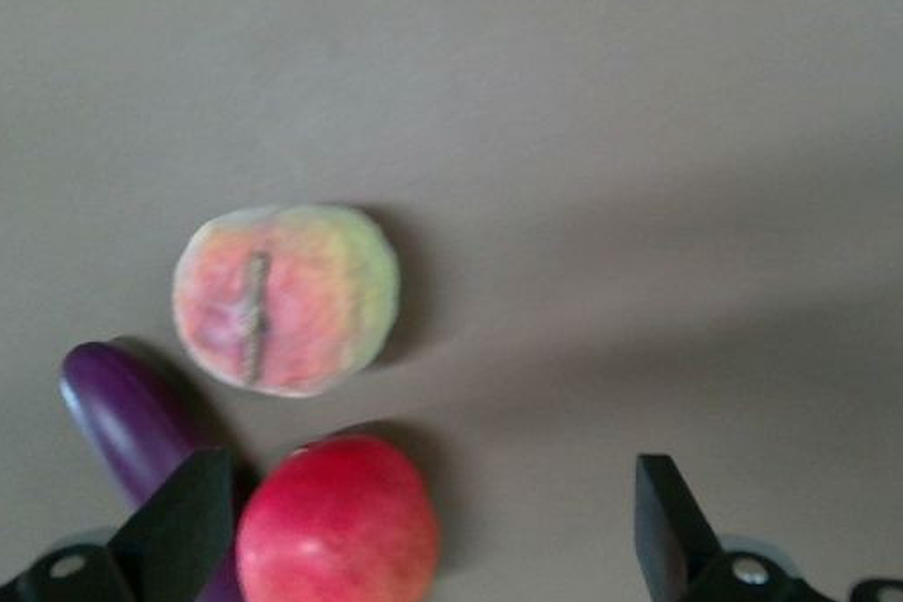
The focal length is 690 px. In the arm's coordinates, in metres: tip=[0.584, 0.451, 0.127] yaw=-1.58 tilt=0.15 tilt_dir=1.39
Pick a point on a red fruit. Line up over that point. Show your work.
Red fruit: pixel (339, 535)
Spot straight below the gripper: (502, 325)
Gap right in the picture ≈ -0.052 m
Gap up in the picture ≈ -0.062 m
Picture right, in the arm's axes = (cos(yaw), sin(yaw)) = (cos(-1.58), sin(-1.58)) = (-0.009, -1.000)
Picture up, in the arm's axes = (-sin(yaw), cos(yaw)) = (1.000, -0.009)
Move = gap right * picture right + gap up * picture up = -0.052 * (-0.009, -1.000) + (-0.062) * (1.000, -0.009) = (-0.062, 0.053) m
Goal = tip + move = (0.584, 0.451) + (-0.062, 0.053) = (0.522, 0.504) m
Length of the move = sqrt((-0.062)^2 + 0.053^2) = 0.082 m
Lined up before moving (within 0.02 m)? 0.082 >= 0.02, so no
